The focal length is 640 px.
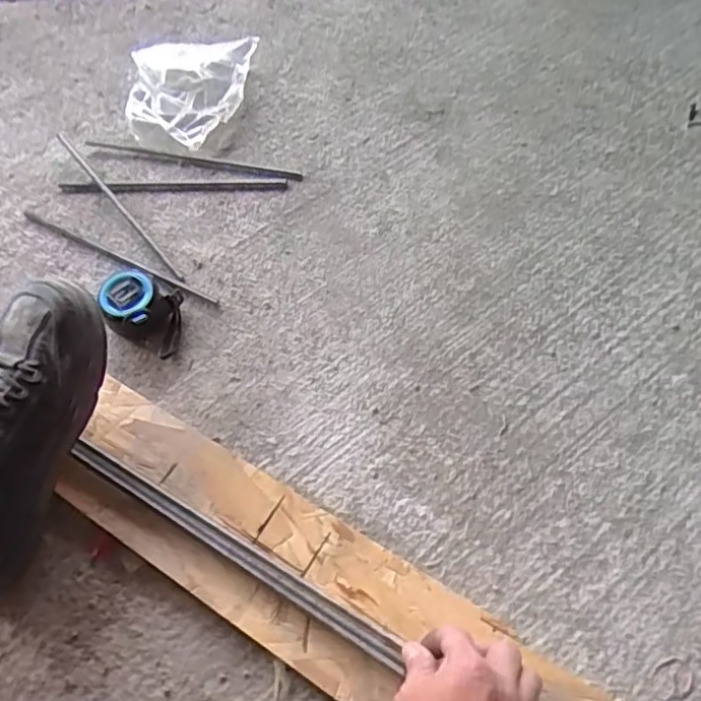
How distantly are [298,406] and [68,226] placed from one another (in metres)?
0.350

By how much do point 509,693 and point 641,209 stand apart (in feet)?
1.672

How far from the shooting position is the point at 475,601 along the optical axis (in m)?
0.499

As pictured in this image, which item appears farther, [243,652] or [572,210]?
[572,210]

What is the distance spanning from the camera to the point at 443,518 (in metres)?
0.532

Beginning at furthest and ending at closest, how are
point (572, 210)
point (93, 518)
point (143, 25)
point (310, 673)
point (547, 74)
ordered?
point (143, 25) → point (547, 74) → point (572, 210) → point (93, 518) → point (310, 673)

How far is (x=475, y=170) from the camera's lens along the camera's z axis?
2.362 ft

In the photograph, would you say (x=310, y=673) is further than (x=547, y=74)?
No

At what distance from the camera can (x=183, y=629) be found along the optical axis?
1.653 feet

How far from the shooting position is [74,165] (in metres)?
0.757

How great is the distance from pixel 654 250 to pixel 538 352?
178mm

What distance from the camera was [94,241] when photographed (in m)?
0.698

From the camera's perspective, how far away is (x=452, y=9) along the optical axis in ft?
2.908

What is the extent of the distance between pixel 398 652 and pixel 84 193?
0.591 meters

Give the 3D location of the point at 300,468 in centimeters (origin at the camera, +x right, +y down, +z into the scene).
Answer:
(-4.4, 10.4, 56.1)

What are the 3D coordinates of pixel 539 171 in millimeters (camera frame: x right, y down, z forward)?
(212, -201, 712)

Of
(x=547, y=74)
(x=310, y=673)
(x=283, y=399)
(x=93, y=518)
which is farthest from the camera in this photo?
(x=547, y=74)

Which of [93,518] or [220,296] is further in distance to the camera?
[220,296]

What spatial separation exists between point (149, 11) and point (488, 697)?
949 millimetres

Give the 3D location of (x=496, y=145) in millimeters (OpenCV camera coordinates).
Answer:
(170, -239, 745)

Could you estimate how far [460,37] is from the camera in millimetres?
869

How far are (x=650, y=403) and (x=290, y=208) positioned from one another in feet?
1.367

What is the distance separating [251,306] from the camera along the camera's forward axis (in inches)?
25.45
